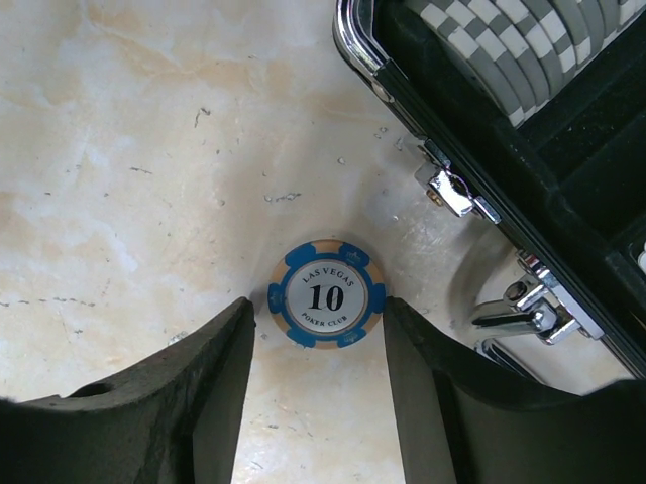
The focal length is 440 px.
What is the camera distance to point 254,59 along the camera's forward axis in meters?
0.128

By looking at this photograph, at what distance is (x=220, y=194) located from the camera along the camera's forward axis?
14.0 cm

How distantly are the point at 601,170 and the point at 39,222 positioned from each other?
0.577 feet

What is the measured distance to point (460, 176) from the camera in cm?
10.5

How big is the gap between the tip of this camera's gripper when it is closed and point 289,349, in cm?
2.2

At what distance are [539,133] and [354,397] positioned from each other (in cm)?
11.1

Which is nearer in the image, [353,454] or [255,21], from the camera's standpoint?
[255,21]

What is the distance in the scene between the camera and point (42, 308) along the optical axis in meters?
0.151

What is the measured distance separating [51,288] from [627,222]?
7.11 inches

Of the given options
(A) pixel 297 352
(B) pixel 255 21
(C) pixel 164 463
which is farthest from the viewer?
(A) pixel 297 352

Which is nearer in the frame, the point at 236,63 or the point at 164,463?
the point at 164,463

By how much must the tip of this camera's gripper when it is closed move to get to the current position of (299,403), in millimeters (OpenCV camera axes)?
(-8, 40, 16)

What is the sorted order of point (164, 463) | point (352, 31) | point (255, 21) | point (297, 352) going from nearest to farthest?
1. point (164, 463)
2. point (352, 31)
3. point (255, 21)
4. point (297, 352)

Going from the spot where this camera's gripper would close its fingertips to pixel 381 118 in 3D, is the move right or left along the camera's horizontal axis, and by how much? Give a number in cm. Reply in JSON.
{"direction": "right", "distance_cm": 1.9}

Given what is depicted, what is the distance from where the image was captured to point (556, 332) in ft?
0.393

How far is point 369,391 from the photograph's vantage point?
0.536 ft

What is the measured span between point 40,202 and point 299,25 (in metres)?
0.098

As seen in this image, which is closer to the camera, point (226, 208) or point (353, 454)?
point (226, 208)

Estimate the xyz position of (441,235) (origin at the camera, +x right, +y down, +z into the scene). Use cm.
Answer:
(4.0, -0.2, 14.5)

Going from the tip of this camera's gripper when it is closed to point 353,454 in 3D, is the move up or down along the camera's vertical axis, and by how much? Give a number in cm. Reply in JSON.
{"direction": "down", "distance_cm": 6.3}

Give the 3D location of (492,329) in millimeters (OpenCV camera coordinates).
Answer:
(53, 27, 134)

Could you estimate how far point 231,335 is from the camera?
0.112 metres

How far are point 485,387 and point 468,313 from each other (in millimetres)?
84

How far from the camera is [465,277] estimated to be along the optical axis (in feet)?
0.491

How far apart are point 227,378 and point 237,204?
2.23 inches

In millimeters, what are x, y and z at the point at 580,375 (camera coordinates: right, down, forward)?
(98, 51, 162)

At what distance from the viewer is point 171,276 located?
0.487 ft
